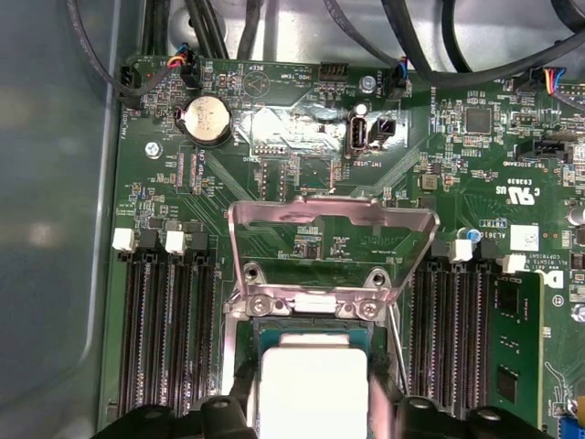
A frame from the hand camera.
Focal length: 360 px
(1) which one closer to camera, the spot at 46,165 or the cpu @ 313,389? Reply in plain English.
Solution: It's the spot at 46,165.
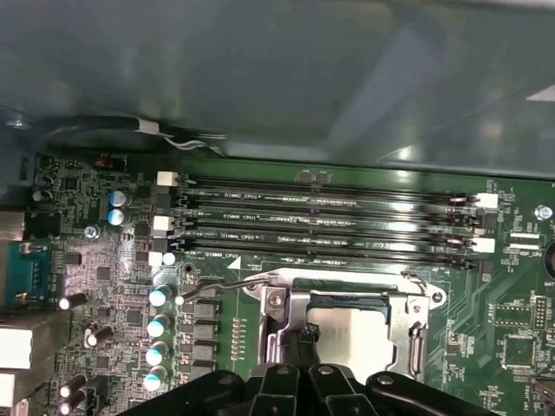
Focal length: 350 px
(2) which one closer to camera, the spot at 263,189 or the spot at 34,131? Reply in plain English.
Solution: It's the spot at 34,131.
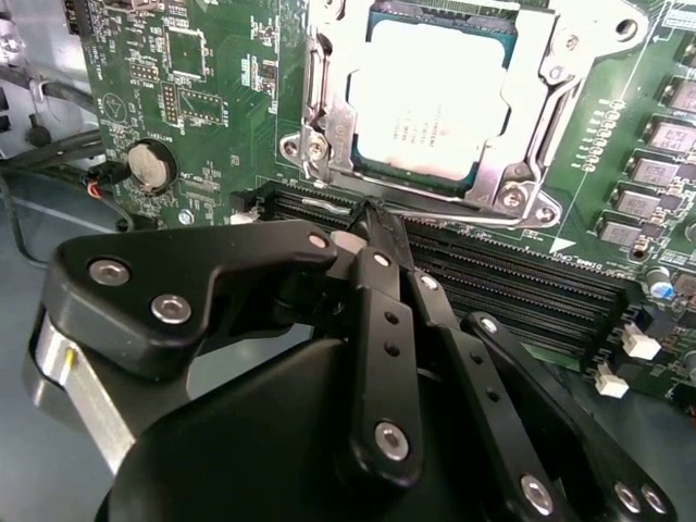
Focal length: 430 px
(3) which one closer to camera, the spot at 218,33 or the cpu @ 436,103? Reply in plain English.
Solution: It's the cpu @ 436,103.
